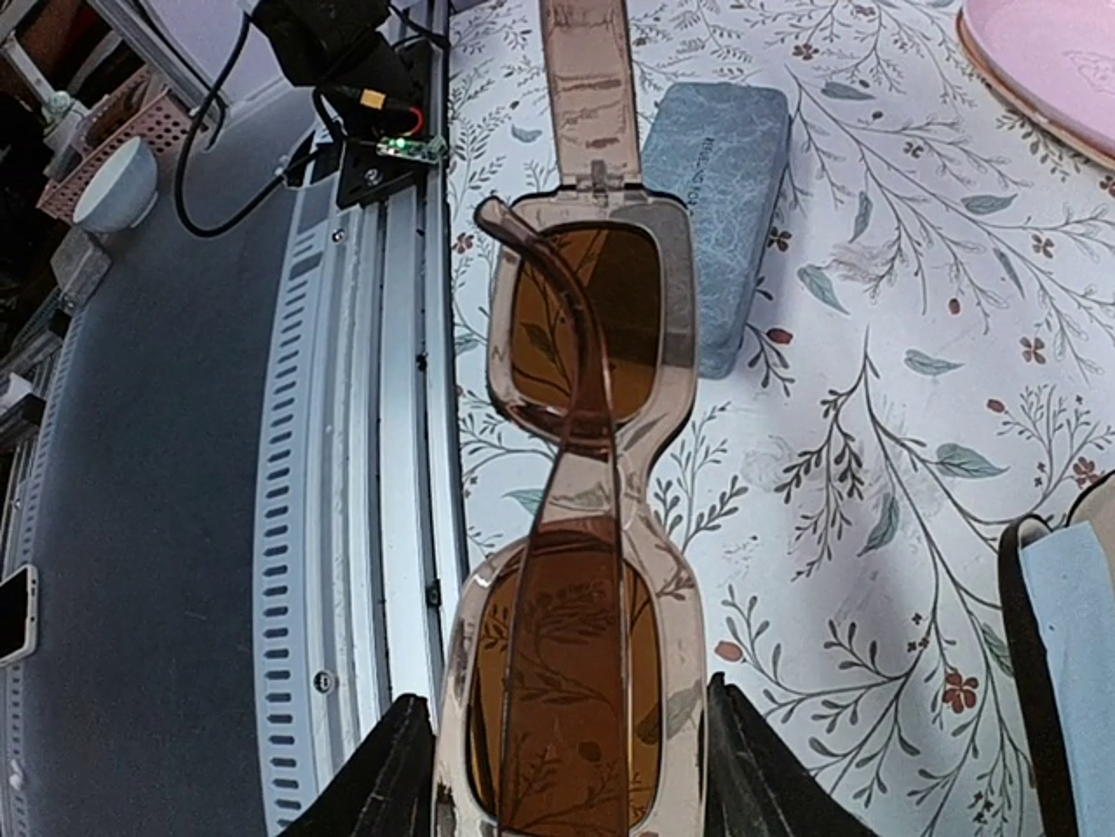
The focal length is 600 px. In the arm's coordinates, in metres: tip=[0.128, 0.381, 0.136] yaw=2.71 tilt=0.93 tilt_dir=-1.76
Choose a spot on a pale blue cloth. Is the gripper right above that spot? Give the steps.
Pale blue cloth: pixel (1067, 574)
Spot straight below the gripper: (568, 719)
Gap right in the image ~ 0.148 m
Gap up in the image ~ 0.018 m
Image right, in the arm's axes = (cos(yaw), sin(yaw)) = (cos(2.71), sin(2.71)) = (-0.908, 0.418)
Image up, in the arm's axes = (-sin(yaw), cos(yaw)) = (-0.418, -0.908)
Move = gap right * image right + gap up * image up = 0.148 * (-0.908, 0.418) + 0.018 * (-0.418, -0.908) = (-0.142, 0.046) m
New position = tip + move = (0.128, 0.381) + (-0.142, 0.046) = (-0.014, 0.427) m
Distance to move = sqrt((-0.142)**2 + 0.046**2) = 0.149 m
Lined up (within 0.02 m)? 0.149 >= 0.02, so no
